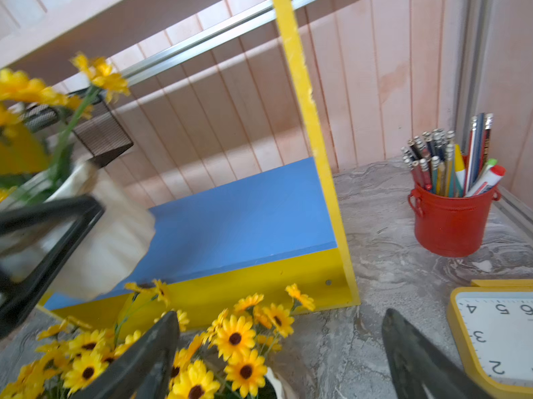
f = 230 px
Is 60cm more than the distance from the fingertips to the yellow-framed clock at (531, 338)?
yes
